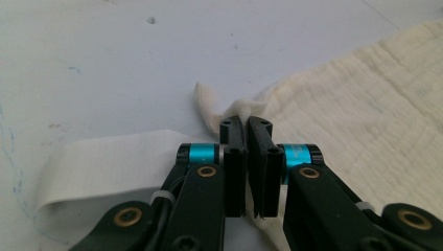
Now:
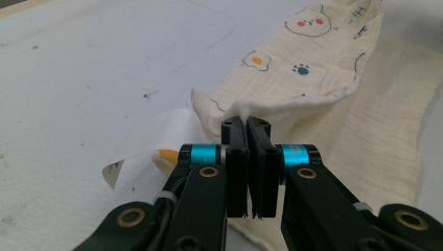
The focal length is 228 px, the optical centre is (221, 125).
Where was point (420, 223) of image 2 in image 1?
on the gripper
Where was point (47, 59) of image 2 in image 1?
[168, 51]
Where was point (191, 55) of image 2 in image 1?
[396, 130]
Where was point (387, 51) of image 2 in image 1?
out of view
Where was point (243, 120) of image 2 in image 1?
moved
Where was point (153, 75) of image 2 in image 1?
[339, 155]
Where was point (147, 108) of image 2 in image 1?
hidden
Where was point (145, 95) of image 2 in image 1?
hidden
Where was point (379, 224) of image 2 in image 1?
on the gripper
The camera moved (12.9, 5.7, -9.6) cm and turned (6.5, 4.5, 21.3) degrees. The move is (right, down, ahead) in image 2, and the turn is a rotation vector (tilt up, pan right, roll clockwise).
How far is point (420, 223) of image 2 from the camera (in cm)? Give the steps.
Same point in image 1: it moves with the camera, so can't triangulate
Depth ≈ 5.4 cm
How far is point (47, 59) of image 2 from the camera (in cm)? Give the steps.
Same point in image 1: (168, 51)
Lens distortion: small
Corrected for the turn = (168, 51) rotated by (-6.5, -4.5, -21.3) degrees = (132, 104)
Parallax in x = 132 - 47 = 85 px
Pixels from centre = 132 - 221 = -89 px
Depth = (focal length · move right - pixels from centre · move ahead) / parallax = (228 · 12.9 - (-89) · (-9.6)) / 85 = (2941.2 - 854.4) / 85 = 2086.8 / 85 = 24.6 cm
